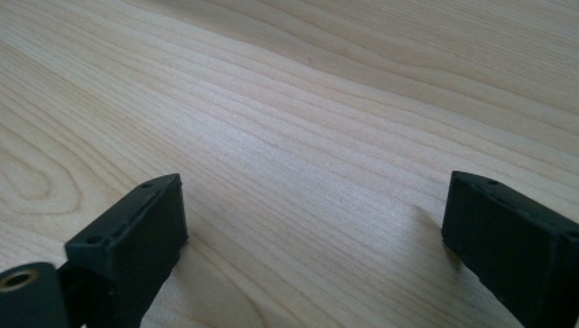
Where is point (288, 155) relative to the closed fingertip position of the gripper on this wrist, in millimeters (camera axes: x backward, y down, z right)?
(-2, -10, -9)

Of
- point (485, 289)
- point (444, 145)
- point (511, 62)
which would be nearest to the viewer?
point (485, 289)

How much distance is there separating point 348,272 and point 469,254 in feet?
0.11

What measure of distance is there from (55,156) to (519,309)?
0.15 meters

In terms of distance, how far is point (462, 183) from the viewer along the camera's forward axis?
7.8 centimetres

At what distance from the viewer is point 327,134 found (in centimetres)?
11.9

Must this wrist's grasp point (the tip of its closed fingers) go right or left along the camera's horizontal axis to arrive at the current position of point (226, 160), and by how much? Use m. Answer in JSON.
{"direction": "left", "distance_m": 0.033}

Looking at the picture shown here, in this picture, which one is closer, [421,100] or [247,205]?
[247,205]

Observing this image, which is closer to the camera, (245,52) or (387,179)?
(387,179)

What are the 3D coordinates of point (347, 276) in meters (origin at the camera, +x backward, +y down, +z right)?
(-0.094, 0.036, 0.018)

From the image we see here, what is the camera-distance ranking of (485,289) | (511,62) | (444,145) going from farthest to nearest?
(511,62), (444,145), (485,289)

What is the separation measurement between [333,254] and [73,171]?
0.328 ft

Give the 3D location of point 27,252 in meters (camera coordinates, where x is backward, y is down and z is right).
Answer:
(-0.096, 0.029, -0.085)

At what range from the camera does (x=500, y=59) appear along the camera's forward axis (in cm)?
13.9

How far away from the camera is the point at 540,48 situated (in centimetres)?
14.2

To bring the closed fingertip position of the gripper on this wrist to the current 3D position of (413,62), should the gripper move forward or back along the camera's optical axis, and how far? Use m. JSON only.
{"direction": "forward", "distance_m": 0.026}

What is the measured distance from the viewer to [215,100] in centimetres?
12.7

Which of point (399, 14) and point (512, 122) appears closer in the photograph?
point (512, 122)

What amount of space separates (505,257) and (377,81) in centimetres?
8.9

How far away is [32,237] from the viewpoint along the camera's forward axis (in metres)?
0.10

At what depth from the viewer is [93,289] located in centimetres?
5.4

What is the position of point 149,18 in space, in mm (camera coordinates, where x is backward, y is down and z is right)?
(-152, -75, -72)

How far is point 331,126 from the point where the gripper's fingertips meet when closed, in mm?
25

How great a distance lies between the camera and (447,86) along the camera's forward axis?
0.13 m

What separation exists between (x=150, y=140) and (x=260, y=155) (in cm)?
4.4

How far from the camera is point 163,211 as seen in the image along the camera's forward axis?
7.2 cm
